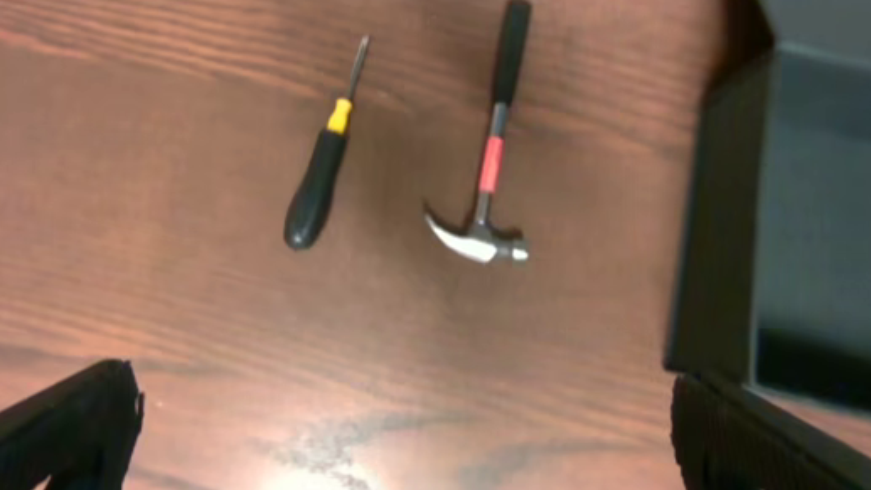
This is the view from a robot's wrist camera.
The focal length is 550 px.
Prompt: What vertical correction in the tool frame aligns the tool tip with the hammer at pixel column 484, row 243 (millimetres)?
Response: down 98 millimeters

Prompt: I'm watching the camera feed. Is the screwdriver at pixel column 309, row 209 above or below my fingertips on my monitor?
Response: above

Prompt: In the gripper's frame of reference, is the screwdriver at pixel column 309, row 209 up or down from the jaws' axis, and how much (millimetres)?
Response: down 79 millimeters

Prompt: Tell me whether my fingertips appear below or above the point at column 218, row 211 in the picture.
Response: below

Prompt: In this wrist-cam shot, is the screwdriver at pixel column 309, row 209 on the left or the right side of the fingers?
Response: left

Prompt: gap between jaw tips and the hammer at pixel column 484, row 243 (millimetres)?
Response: approximately 243 millimeters

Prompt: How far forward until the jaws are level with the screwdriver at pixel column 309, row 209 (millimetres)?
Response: approximately 225 millimeters

